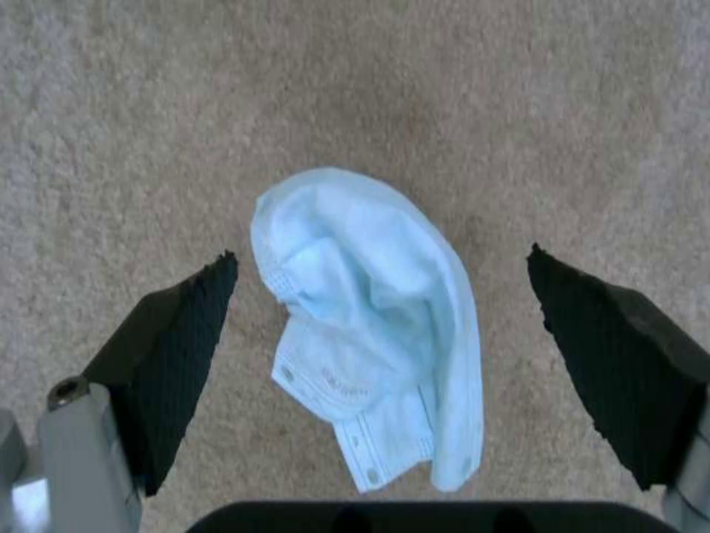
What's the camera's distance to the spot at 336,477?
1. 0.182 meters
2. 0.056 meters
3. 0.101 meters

1

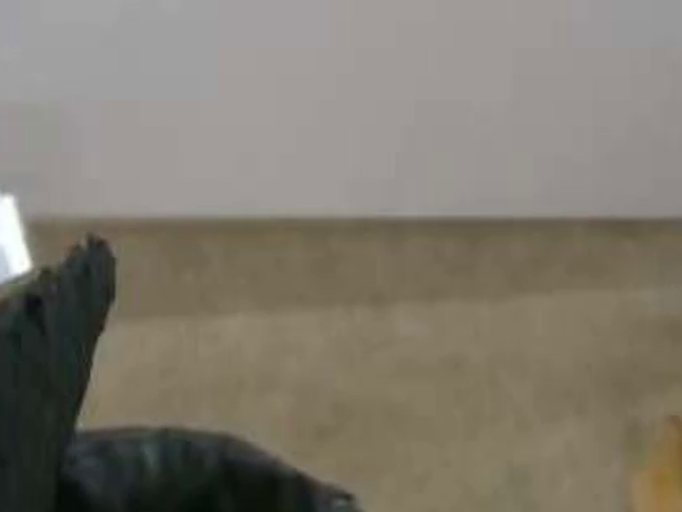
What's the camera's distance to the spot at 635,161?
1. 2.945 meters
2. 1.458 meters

2

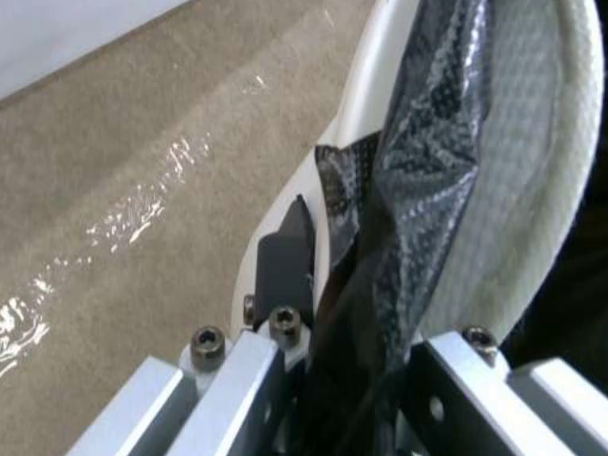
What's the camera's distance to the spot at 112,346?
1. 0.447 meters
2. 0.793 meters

1

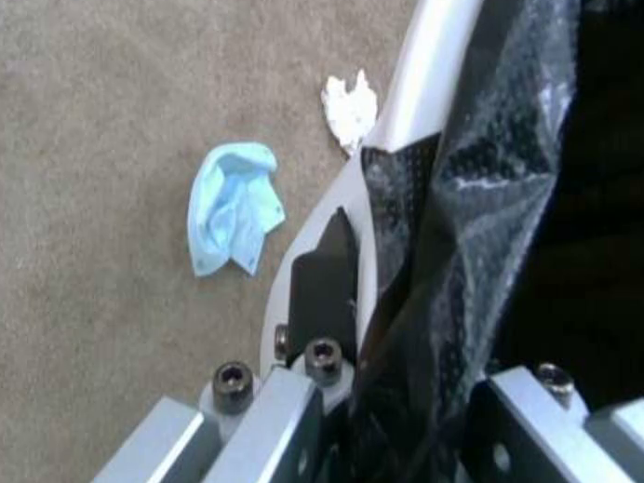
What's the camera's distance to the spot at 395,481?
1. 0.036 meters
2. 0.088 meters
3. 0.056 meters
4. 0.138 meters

2

